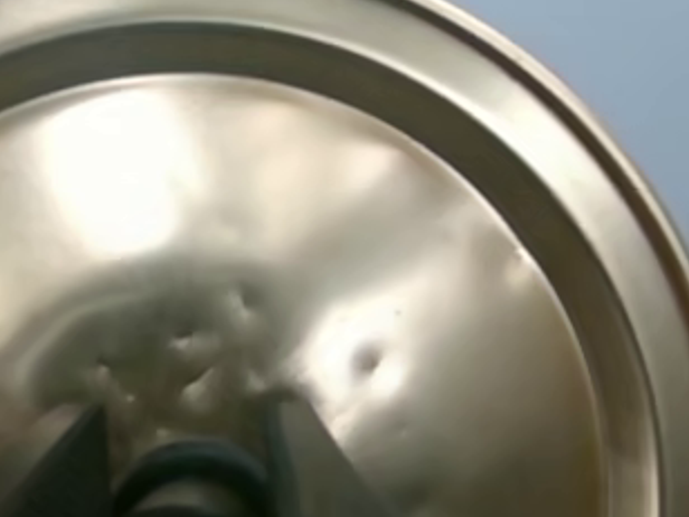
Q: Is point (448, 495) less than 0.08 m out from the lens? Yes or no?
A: no
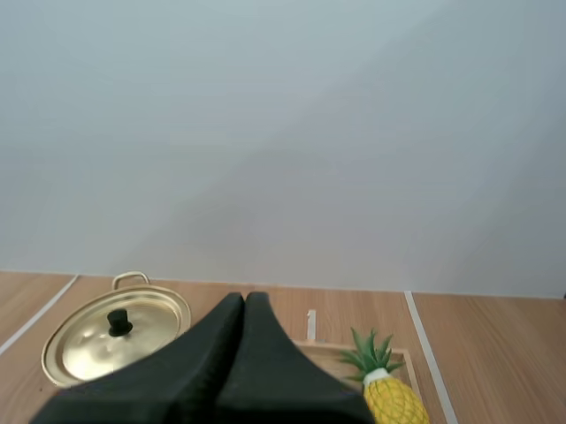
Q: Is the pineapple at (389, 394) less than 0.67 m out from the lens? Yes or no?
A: yes
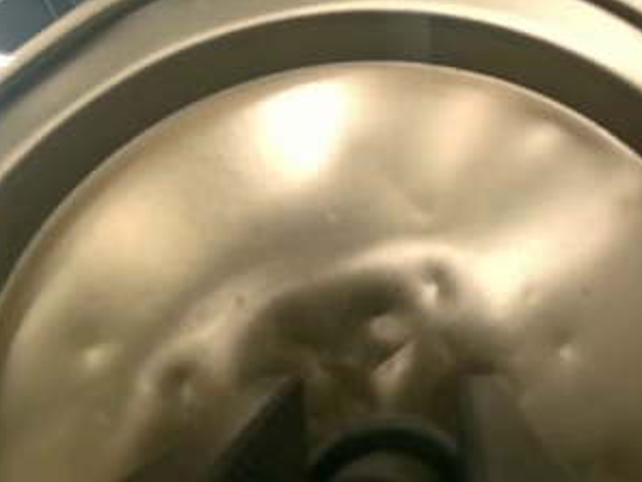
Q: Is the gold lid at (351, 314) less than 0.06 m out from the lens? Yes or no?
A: no
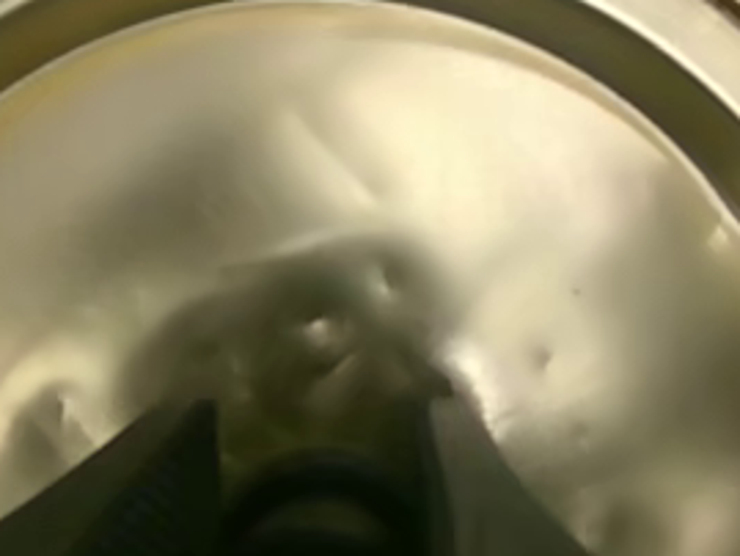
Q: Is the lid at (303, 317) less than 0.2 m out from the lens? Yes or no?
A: yes
